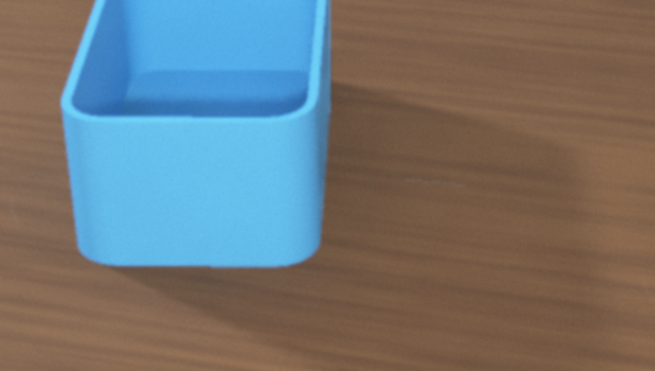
distance from camera to the point at x=269, y=146 in mm? Answer: roughly 561 mm
Figure out whether the point at x=287, y=123 or the point at x=169, y=85 is nearer the camera. Answer: the point at x=287, y=123
Let me know the depth of the bin seen at x=202, y=65. [mm] Answer: roughly 707 mm
What's the depth to the point at x=527, y=60 in mm? Answer: roughly 717 mm
Check: the point at x=202, y=23 nearer than 1100 mm to camera? Reply YES or NO. Answer: YES
How far does the point at x=260, y=13 lie from the point of view of this shot in mm? Answer: roughly 693 mm
the camera and the point at x=185, y=58 less than 1000 mm apart? Reply YES or NO. Answer: YES
